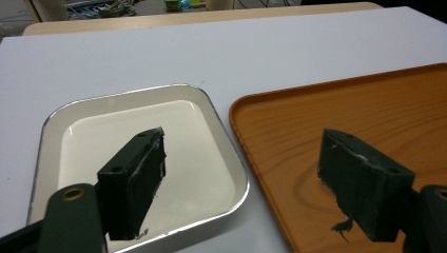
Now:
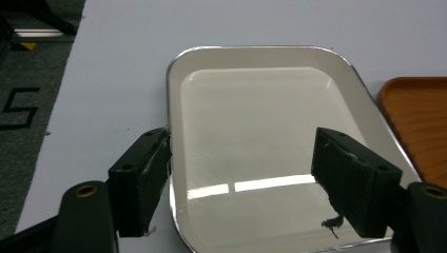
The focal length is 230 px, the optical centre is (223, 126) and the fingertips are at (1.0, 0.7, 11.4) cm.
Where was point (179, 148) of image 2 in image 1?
[48, 190]
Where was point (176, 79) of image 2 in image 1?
[55, 130]
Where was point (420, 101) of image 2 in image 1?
[266, 111]
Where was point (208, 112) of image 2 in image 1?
[86, 151]
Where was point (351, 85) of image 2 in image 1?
[208, 109]
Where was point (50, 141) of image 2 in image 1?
out of view
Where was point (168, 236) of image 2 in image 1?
out of view
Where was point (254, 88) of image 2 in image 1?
[130, 125]
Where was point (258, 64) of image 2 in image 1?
[135, 105]
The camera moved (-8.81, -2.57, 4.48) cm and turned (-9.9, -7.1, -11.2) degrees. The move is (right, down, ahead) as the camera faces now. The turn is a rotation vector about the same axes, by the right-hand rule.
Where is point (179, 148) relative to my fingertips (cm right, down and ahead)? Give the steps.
Same point in image 1: (48, 190)
Lens distortion: small
Without the rotation = (48, 190) rotated by (9.9, 7.1, 11.2) degrees = (88, 117)
Shift in x = 88 - 179 = -91 px
Pixels from centre = 88 - 223 = -135 px
Depth = (focal length * move right - pixels from centre * move ahead) / shift = (230 * (-8.81) - (-135) * 4.48) / (-91) = (-2026.3 - (-604.8)) / (-91) = -1421.5 / (-91) = 15.6 cm
Right of the camera = (x - centre x) * depth / focal length = (179 - 223) * 15.6 / 230 = -3.0 cm
Down from the camera = (y - centre y) * depth / focal length = (148 - 126) * 15.6 / 230 = 1.5 cm
Offset = (right, down, depth) - fingertips = (-3.0, 1.5, 15.6) - (1.0, 0.7, 11.4) = (-4.0, 0.8, 4.2) cm
Between the fingers? no
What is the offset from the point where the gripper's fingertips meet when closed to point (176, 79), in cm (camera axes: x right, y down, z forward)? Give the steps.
Same point in image 1: (55, 130)
Lens distortion: small
Without the rotation = (55, 130) rotated by (9.9, 7.1, 11.2) degrees = (98, 63)
Shift in x = 98 - 176 = -78 px
Pixels from centre = 98 - 223 = -125 px
Depth = (focal length * move right - pixels from centre * move ahead) / shift = (230 * (-8.81) - (-125) * 4.48) / (-78) = (-2026.3 - (-560)) / (-78) = -1466.3 / (-78) = 18.8 cm
Right of the camera = (x - centre x) * depth / focal length = (176 - 223) * 18.8 / 230 = -3.8 cm
Down from the camera = (y - centre y) * depth / focal length = (79 - 126) * 18.8 / 230 = -3.8 cm
Offset = (right, down, depth) - fingertips = (-3.8, -3.8, 18.8) - (1.0, 0.7, 11.4) = (-4.8, -4.5, 7.4) cm
Between the fingers? no
